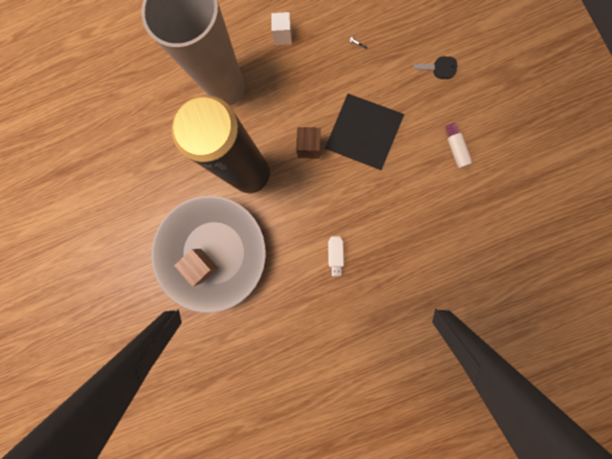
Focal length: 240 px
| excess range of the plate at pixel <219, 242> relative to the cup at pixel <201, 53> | 0.09m |
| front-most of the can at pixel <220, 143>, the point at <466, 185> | The can at pixel <220, 143> |
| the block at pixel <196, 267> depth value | 0.29m |
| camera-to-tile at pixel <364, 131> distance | 0.31m |
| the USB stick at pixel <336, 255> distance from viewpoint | 0.30m |
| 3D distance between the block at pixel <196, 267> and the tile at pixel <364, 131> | 0.27m |
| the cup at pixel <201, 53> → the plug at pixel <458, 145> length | 0.30m |
